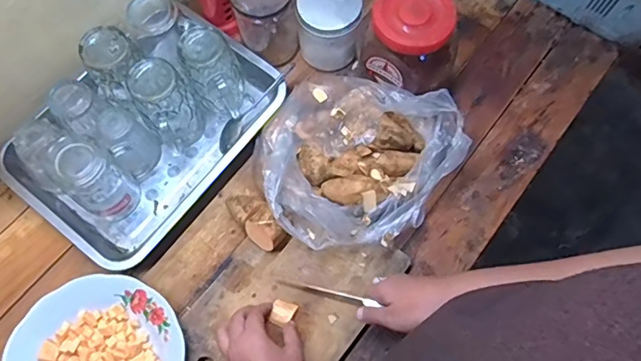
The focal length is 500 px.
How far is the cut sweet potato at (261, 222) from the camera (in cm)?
64.4
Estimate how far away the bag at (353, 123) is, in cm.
65.3
